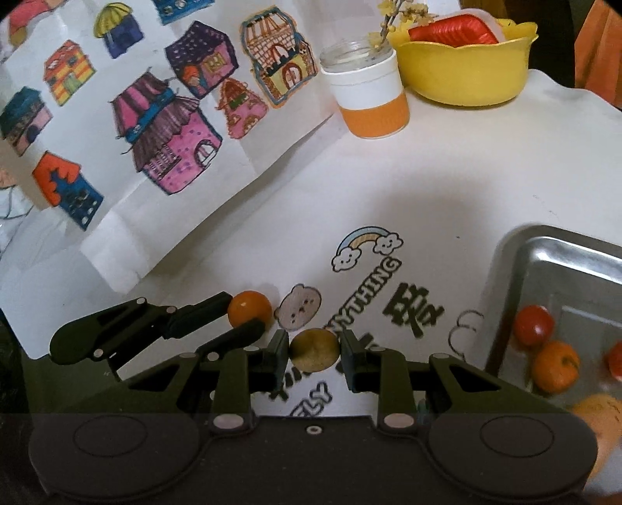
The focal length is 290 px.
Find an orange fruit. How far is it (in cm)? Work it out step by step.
Position in the image: (247, 305)
Edges: (227, 309), (271, 308)
Span in pixels = √((271 − 227)² + (309 − 308)²) = 44 px
True span ≈ 3.2 cm
Distance from the camera = focal length × true span / span in pixels = 290 × 3.2 / 44 = 21.1 cm
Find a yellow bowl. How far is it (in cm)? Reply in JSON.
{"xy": [478, 74], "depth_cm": 21.6}
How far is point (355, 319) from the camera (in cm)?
19.6
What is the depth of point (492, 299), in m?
0.154
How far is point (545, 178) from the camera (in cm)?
19.1
